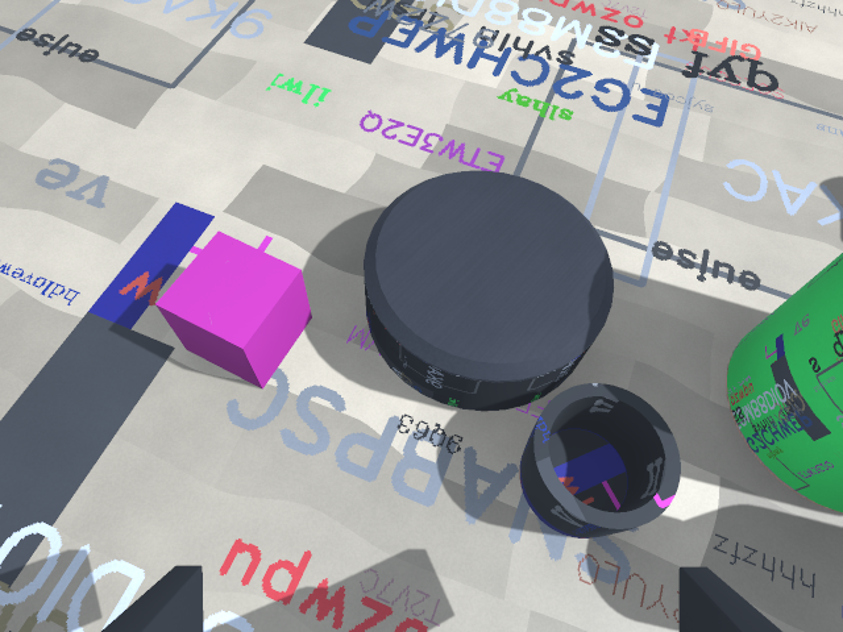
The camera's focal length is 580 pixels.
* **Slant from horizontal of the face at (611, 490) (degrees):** 0°
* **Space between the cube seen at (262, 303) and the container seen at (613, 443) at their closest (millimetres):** 88 mm
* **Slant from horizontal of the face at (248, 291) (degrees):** 0°
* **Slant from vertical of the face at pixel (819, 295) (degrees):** 0°
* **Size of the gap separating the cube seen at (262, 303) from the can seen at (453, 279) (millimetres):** 20 mm
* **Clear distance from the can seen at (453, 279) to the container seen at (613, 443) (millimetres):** 7 mm
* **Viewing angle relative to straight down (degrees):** 29°
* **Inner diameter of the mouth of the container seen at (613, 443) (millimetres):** 34 mm
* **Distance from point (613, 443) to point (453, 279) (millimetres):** 76 mm
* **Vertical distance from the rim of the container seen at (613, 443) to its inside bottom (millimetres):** 26 mm
